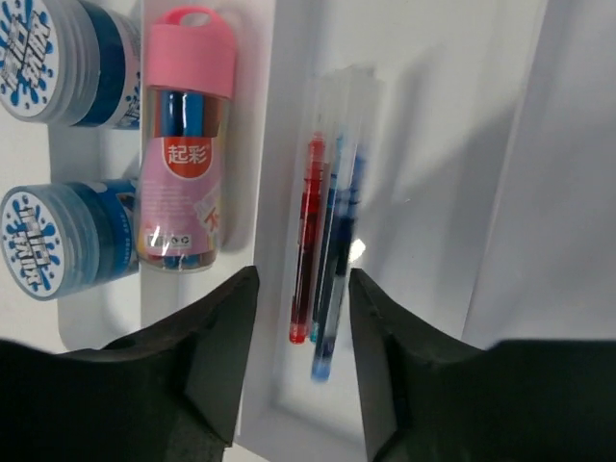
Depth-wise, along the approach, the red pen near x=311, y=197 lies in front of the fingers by 5.2 cm.
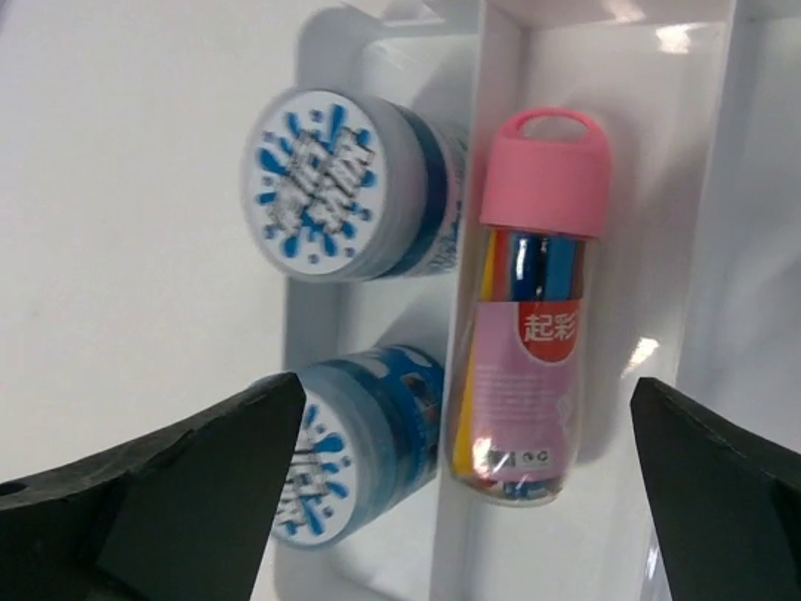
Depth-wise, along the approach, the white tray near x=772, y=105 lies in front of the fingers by 9.3 cm.
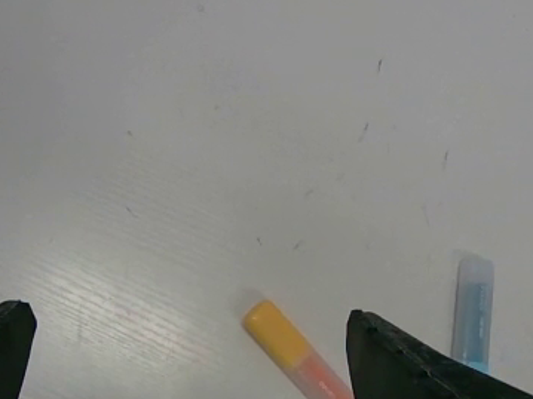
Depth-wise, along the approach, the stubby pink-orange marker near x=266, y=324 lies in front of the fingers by 11.9 cm.
